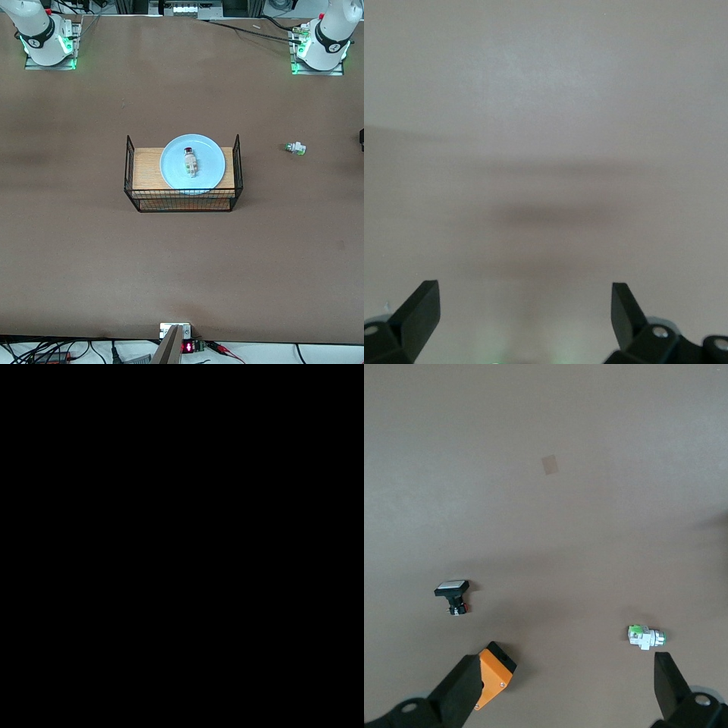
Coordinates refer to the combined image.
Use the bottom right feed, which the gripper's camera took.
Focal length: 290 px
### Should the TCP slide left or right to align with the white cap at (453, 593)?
Left

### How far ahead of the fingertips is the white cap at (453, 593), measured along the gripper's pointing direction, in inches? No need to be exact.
Around 13 in

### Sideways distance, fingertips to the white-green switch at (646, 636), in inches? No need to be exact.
Right: 4 in

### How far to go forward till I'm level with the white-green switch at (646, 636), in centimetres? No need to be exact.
Around 33 cm

